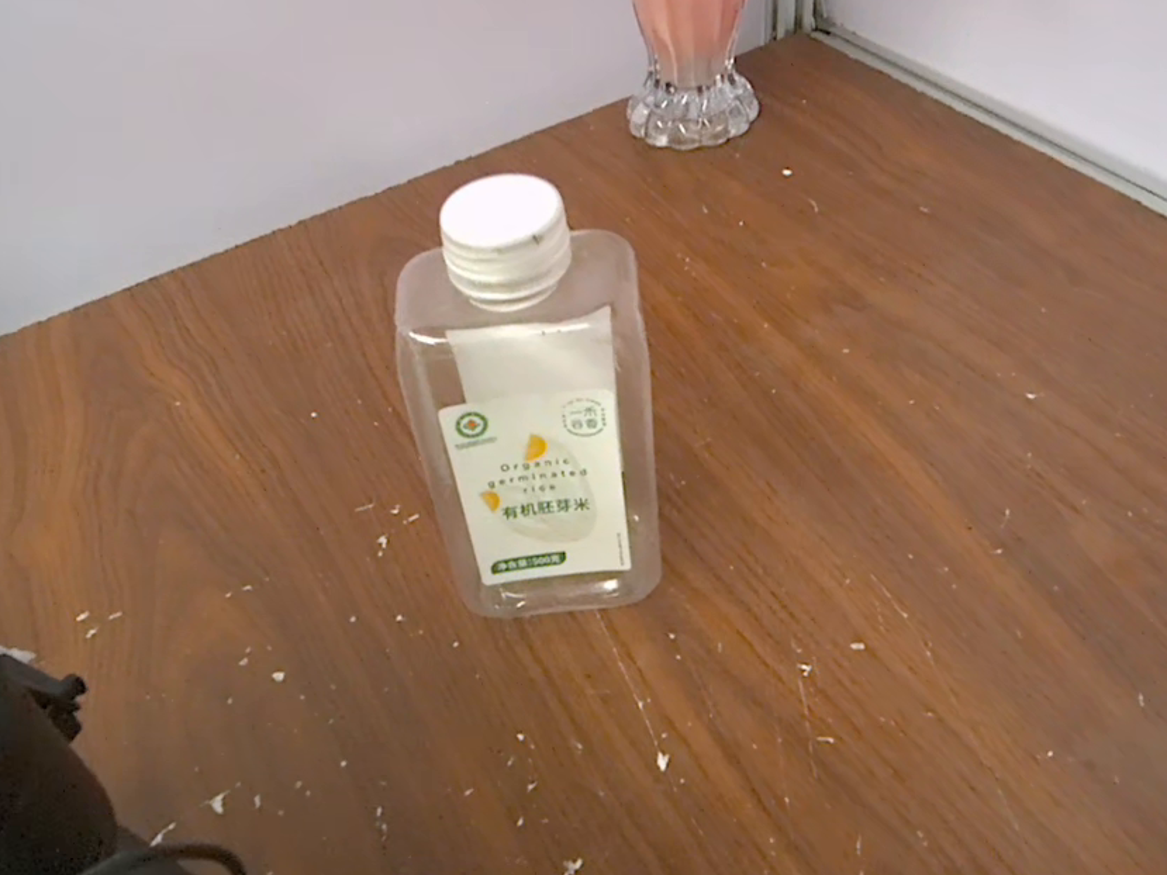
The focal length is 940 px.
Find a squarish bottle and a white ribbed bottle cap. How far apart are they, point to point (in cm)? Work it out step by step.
Squarish bottle: pixel (522, 355), depth ≈ 30.4 cm
White ribbed bottle cap: pixel (504, 214), depth ≈ 30.1 cm
Offset across the image ≈ 4.2 cm
Depth offset = 30.4 - 30.1 = 0.3 cm
Total distance = √(offset across the image² + depth offset²) = √(4.2² + 0.3²) = 4.2 cm
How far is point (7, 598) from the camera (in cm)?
44.7
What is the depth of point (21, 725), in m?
0.18
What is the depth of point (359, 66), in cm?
62.7
